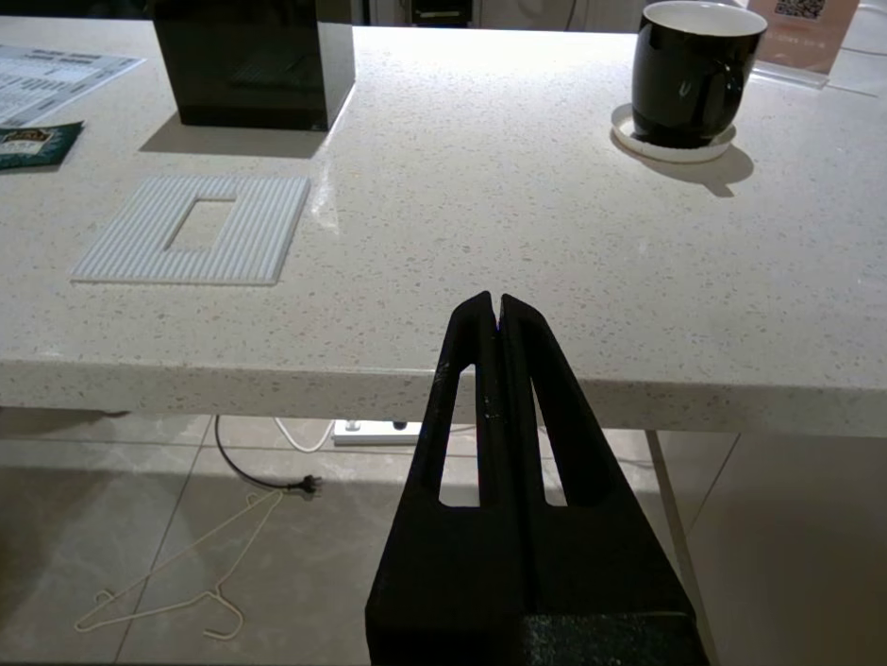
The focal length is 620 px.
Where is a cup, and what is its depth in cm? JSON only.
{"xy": [700, 36], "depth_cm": 44.3}
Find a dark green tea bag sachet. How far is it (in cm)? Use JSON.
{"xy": [16, 147], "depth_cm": 49.1}
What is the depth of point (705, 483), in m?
1.031
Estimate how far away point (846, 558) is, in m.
0.680
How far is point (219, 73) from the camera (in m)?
0.510
